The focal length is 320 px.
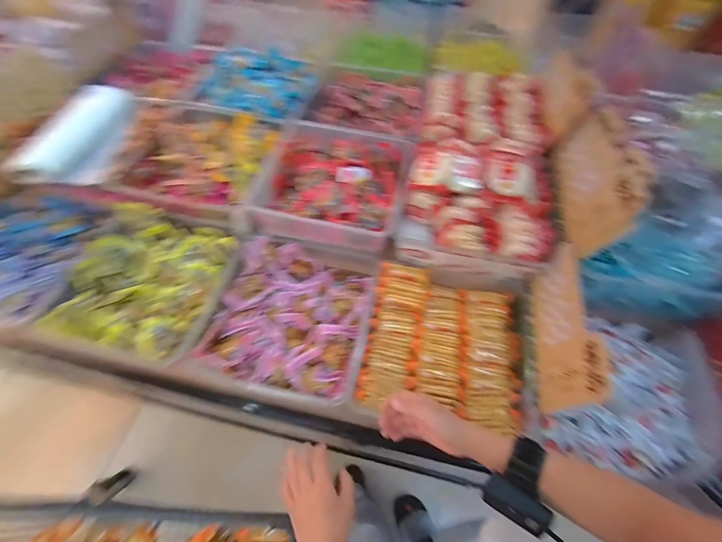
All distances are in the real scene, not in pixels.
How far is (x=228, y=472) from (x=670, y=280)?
177.5cm

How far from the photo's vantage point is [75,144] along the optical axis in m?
0.691

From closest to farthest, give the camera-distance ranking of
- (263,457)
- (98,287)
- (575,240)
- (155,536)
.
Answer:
(575,240), (98,287), (155,536), (263,457)

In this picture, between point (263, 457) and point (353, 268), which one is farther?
point (263, 457)

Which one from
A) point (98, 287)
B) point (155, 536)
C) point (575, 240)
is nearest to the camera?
point (575, 240)

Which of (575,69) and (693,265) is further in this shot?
(575,69)

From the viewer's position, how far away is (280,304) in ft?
2.245

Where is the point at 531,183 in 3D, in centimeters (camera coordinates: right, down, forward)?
(33.4, -17.1, 63.2)

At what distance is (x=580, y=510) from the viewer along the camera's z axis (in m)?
0.358

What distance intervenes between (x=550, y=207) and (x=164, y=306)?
78.3 centimetres

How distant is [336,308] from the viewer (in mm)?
643

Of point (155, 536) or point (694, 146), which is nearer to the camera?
point (694, 146)

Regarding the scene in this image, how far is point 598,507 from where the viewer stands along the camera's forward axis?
350 mm

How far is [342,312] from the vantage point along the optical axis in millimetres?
640

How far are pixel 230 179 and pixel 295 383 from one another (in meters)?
0.447

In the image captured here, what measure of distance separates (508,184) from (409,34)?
0.629 meters

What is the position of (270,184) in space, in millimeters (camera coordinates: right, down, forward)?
(-203, -195, 725)

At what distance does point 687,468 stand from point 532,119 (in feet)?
2.542

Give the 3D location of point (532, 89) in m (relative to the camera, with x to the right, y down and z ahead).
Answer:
(0.429, -0.454, 0.809)

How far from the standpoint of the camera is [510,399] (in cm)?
56.3

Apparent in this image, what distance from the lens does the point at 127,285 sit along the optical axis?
0.672 metres

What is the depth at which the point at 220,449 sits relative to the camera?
5.064 ft

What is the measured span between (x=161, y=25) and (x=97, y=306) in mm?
1015
